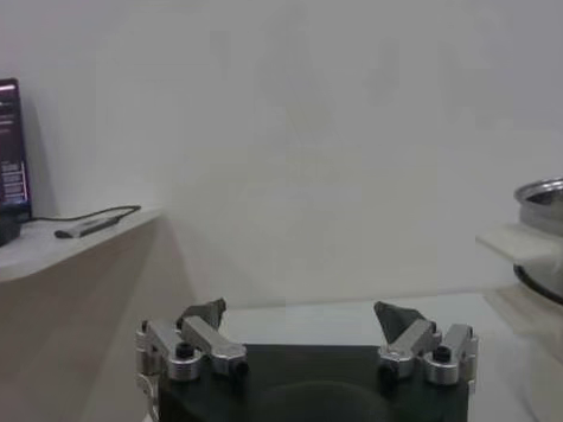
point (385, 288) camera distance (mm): 692
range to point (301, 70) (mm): 654
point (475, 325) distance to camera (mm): 561
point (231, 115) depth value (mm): 679
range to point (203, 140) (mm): 692
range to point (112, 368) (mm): 787
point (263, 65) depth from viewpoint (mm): 660
